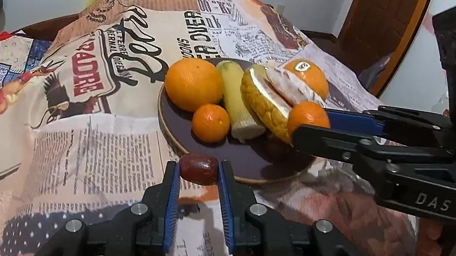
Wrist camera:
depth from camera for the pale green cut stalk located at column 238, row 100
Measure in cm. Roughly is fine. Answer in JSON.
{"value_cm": 22}
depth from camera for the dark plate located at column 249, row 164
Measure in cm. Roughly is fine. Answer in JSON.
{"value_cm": 20}
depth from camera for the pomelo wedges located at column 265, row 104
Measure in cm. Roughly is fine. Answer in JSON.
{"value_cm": 19}
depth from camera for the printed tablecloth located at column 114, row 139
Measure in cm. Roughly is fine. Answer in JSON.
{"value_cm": 20}
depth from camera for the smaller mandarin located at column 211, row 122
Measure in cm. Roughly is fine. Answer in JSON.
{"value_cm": 20}
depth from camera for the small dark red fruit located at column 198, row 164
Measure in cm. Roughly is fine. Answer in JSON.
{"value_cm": 12}
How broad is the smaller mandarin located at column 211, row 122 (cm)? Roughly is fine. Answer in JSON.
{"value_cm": 4}
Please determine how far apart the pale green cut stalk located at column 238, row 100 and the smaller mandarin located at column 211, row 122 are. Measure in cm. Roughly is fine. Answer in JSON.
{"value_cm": 4}
